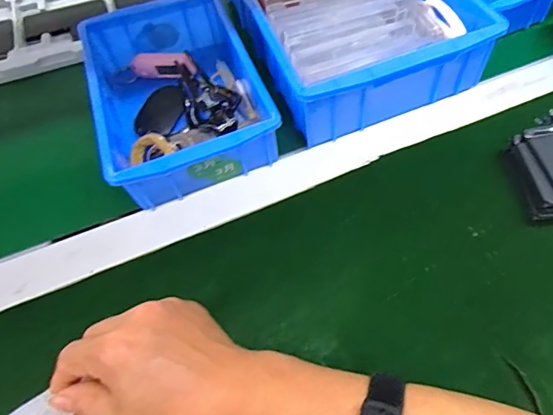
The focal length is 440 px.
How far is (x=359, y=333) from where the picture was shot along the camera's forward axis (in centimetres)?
31.8

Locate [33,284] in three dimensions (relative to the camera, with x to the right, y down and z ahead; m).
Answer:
(-0.174, 0.052, 0.366)

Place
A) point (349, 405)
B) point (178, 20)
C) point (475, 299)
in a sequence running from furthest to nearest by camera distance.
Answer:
point (178, 20) → point (475, 299) → point (349, 405)

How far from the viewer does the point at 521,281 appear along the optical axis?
0.314m

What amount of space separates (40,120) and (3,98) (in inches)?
1.48

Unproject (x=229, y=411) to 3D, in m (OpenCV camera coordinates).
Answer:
(-0.022, 0.106, 0.257)

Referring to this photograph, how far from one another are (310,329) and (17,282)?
0.217m

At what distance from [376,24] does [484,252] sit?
21.7cm

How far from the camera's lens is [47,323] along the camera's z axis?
0.366 meters

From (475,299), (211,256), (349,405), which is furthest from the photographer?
(211,256)

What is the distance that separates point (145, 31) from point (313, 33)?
0.182 metres

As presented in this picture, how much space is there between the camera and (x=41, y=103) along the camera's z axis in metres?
0.497

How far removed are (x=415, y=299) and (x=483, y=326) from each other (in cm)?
5.1

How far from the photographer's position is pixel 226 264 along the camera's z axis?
1.163 feet

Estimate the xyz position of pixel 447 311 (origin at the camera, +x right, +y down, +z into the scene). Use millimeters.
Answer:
(127, 75, 316)

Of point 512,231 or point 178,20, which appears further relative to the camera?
point 178,20

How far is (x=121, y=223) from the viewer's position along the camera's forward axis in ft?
1.300

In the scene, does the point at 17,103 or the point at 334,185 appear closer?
the point at 334,185

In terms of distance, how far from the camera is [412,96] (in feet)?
1.289

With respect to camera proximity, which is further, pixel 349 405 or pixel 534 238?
pixel 534 238

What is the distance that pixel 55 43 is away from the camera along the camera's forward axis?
0.502m

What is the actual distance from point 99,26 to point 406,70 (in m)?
0.291

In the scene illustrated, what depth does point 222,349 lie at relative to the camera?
0.937ft
